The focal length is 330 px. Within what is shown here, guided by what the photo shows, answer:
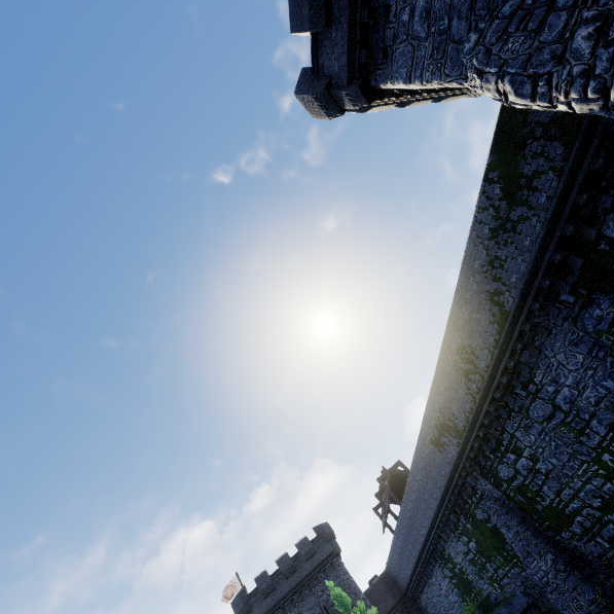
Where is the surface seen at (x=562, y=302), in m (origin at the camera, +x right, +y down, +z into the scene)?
(9.17, -0.13, 11.90)

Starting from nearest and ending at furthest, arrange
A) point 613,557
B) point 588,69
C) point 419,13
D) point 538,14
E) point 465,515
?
1. point 588,69
2. point 538,14
3. point 419,13
4. point 613,557
5. point 465,515

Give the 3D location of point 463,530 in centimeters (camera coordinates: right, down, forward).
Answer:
(1043, 1490, 2188)

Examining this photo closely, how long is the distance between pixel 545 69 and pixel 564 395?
11642 millimetres

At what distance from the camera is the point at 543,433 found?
14.4 meters

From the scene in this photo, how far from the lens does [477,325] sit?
572 inches

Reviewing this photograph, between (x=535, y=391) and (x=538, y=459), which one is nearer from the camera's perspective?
(x=535, y=391)

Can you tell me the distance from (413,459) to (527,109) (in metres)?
20.7

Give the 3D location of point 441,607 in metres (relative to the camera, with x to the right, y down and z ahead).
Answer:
(11.83, 26.38, 28.73)

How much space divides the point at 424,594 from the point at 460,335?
30.1 metres

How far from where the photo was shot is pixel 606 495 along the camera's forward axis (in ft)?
43.2

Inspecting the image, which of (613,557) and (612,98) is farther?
(613,557)

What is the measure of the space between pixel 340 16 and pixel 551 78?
23.4ft

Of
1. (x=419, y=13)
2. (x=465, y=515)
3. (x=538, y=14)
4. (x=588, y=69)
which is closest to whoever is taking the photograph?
(x=588, y=69)

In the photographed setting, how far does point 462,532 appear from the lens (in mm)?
22069

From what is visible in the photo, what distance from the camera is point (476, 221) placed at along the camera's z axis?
42.1ft

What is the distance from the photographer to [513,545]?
1699 cm

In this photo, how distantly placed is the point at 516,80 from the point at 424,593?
39950 mm

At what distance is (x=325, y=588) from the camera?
32.4m

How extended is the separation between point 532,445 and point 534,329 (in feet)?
20.0

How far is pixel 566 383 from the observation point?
42.1 ft

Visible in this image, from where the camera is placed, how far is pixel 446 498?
21349mm
